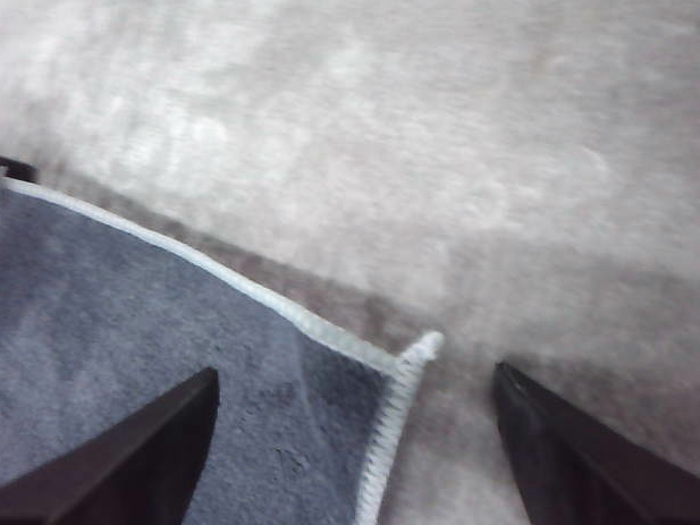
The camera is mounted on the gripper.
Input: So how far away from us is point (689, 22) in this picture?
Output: 4.7 in.
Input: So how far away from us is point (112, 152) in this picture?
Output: 10.0 in.
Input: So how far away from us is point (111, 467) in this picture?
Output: 3.1 in.
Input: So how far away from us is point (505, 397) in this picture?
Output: 4.6 in.
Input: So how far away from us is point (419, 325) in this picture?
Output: 5.6 in.
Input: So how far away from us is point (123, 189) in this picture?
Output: 9.5 in.
